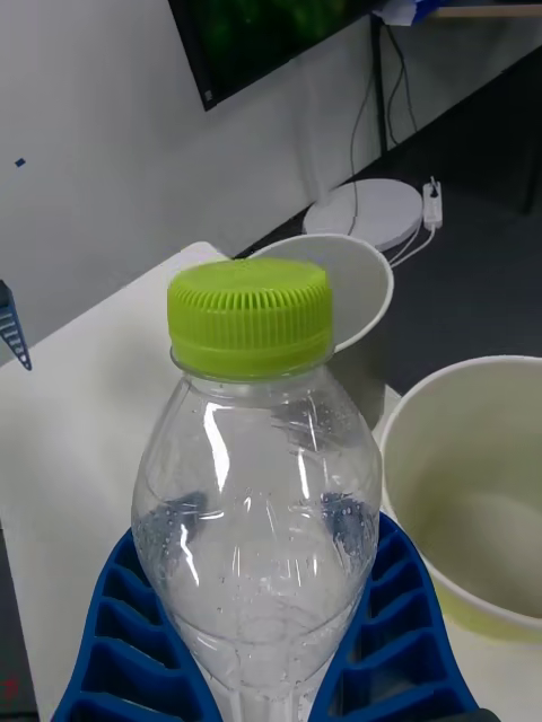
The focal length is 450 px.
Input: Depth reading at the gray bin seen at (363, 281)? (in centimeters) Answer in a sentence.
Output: Along the camera's viewing axis, the gray bin seen at (363, 281) is 56 centimetres out.
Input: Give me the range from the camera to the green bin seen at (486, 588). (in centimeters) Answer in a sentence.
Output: Looking through the camera, the green bin seen at (486, 588) is about 49 centimetres away.
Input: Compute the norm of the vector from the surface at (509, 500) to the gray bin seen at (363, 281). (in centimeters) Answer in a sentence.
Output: The segment joining the surface at (509, 500) and the gray bin seen at (363, 281) has a length of 31 centimetres.
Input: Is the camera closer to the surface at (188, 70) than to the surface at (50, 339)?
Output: no
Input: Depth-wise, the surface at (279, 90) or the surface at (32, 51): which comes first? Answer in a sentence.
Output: Of the surface at (279, 90) and the surface at (32, 51), the shallower in depth is the surface at (32, 51).
